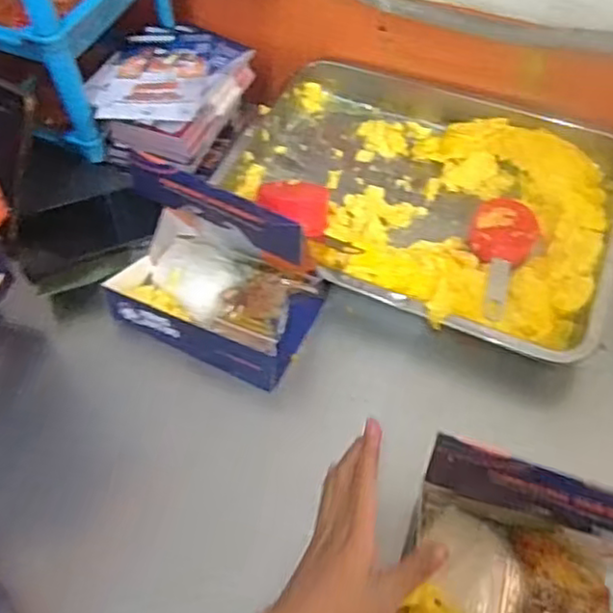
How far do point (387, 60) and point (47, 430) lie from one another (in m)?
0.541

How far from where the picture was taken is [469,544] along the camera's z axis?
19.76 inches

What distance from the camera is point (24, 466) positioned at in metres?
0.697

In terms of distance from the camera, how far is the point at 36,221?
2.516ft

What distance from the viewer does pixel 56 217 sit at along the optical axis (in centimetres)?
78.1

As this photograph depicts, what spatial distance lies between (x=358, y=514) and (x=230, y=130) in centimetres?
49.9

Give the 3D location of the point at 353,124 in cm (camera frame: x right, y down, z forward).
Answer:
(5.5, -22.1, 78.3)

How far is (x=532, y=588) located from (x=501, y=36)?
1.561ft

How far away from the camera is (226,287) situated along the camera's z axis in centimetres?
62.3

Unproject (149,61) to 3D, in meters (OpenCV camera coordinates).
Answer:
(-0.175, -0.277, 0.721)

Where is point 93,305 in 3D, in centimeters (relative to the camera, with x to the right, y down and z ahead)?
(-21.3, -0.7, 68.0)

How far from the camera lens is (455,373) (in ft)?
2.254

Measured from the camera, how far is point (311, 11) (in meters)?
0.772

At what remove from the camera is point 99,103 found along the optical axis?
680 millimetres

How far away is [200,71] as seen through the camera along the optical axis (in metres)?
0.705

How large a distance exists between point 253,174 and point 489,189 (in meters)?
0.256
